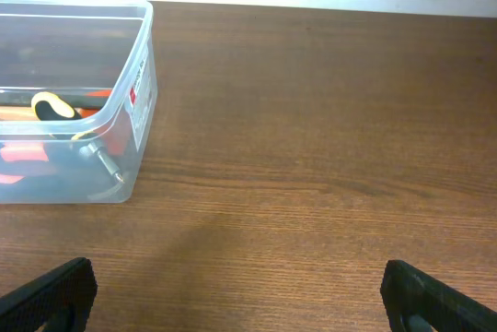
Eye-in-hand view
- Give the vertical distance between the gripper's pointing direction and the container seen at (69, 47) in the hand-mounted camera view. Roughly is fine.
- Up: 5 centimeters
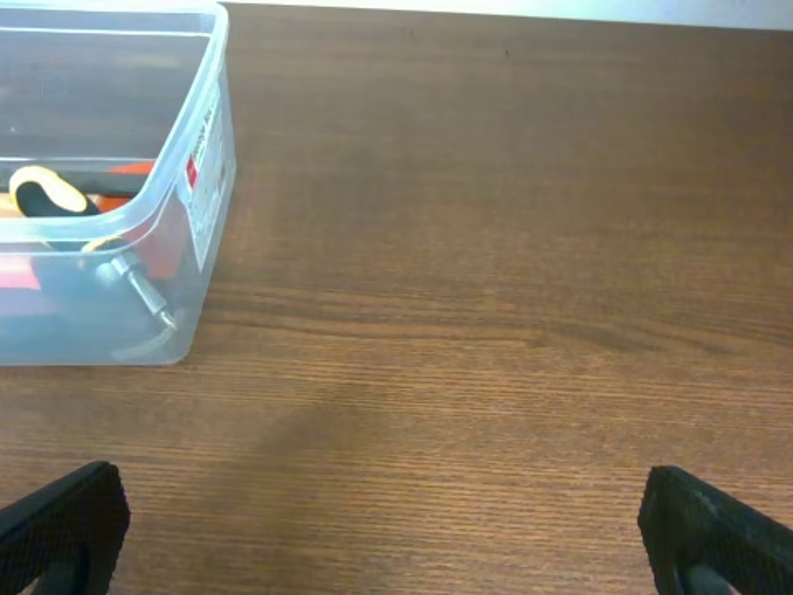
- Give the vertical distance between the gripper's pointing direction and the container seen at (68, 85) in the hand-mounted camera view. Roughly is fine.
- Up: 5 centimeters
